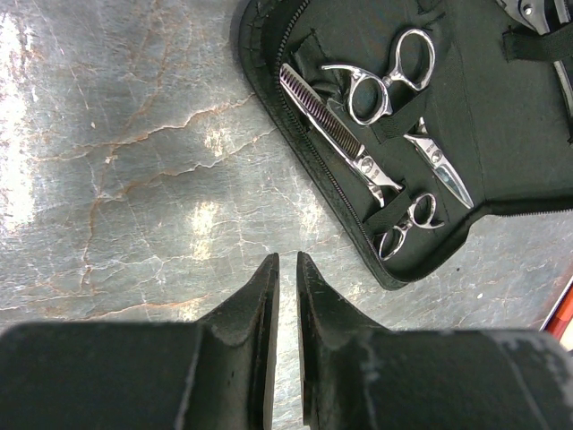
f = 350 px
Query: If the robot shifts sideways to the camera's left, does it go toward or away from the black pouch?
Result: Away from.
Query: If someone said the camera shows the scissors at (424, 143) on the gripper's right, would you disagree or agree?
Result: Agree.
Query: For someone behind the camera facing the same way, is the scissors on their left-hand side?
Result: No.
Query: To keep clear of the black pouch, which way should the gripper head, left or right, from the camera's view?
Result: Left.
